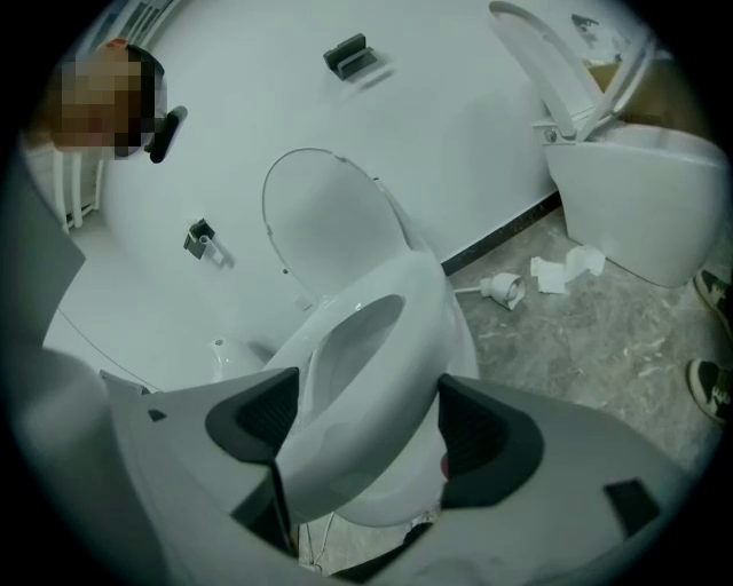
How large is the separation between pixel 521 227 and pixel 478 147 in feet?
1.531

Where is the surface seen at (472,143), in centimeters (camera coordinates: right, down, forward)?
(42.7, -59.0, 51.1)

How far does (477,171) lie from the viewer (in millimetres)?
574

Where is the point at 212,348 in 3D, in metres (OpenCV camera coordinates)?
(-0.959, 0.374, 0.815)

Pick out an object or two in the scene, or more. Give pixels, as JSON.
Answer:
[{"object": "seat", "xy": [384, 345]}]

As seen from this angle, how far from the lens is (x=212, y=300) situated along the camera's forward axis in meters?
0.997

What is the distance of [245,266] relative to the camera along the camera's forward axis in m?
0.847

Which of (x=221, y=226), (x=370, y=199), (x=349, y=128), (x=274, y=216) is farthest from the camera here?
(x=221, y=226)

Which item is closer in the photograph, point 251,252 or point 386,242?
point 386,242

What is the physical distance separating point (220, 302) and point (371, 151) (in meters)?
1.316

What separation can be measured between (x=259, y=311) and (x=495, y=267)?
1387mm

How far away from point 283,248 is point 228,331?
1239 mm

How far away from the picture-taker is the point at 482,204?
652mm

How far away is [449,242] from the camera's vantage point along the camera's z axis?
30.01 inches

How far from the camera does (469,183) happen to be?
60.8 cm

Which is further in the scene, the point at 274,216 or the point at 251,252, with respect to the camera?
the point at 251,252

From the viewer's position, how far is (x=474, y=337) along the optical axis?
1.796ft

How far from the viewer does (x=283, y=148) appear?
544 mm
